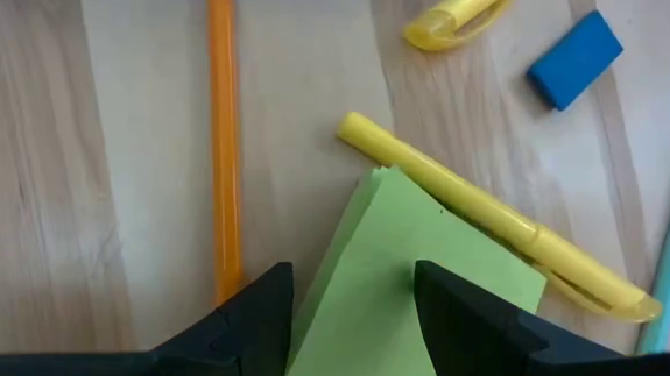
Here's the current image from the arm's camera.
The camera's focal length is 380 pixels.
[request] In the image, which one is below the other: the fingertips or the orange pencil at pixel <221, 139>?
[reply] In the image, the fingertips are below the orange pencil at pixel <221, 139>.
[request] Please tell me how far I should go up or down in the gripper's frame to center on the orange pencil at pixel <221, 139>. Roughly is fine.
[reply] Should be 38 mm up.
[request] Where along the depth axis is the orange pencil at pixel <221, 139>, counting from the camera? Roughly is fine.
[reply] 108 mm from the camera.
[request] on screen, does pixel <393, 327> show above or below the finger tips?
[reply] In the image, pixel <393, 327> is below the finger tips.
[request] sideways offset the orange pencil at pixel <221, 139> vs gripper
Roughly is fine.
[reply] 38 mm to the left or so.
